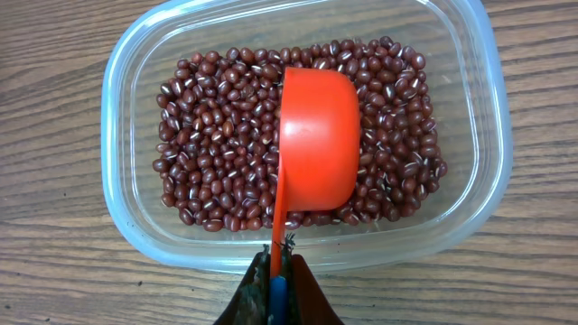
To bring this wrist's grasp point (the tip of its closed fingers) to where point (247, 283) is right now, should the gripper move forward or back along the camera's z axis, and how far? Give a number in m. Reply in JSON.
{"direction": "back", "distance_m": 0.022}

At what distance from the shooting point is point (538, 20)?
16.5 centimetres

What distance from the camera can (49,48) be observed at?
229mm

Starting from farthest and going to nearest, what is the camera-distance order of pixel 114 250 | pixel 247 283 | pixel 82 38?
pixel 82 38
pixel 114 250
pixel 247 283

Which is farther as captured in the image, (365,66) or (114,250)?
(114,250)

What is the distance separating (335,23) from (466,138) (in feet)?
0.35

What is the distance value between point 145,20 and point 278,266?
0.12 meters

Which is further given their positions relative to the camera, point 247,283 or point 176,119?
point 176,119

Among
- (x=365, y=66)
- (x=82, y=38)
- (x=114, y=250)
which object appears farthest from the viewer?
(x=82, y=38)

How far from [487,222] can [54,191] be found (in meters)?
0.29

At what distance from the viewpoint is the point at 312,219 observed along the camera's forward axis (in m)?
0.14

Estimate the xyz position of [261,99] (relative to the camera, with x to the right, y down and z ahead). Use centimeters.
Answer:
(-1.3, -3.1, 14.9)

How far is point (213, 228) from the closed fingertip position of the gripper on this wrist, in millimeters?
57

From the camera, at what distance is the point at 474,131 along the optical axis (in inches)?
6.51

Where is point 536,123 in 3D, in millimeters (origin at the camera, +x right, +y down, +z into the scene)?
(137, -21, 160)

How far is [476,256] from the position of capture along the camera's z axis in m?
0.16

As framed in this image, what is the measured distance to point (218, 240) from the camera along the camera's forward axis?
0.595 feet

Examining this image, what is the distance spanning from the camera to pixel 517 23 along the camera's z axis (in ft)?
0.55

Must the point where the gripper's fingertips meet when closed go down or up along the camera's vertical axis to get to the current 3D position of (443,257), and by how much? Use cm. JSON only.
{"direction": "down", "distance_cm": 1.9}

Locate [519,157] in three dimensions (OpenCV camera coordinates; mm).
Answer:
(128, -2, 160)

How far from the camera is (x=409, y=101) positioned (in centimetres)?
13.8

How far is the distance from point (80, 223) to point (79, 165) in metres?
0.04

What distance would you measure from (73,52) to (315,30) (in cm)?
18.6

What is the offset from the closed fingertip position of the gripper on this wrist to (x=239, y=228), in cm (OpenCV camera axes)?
(-2.2, -0.2, 4.6)

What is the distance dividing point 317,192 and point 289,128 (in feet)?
0.08

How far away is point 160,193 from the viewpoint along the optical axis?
0.646ft
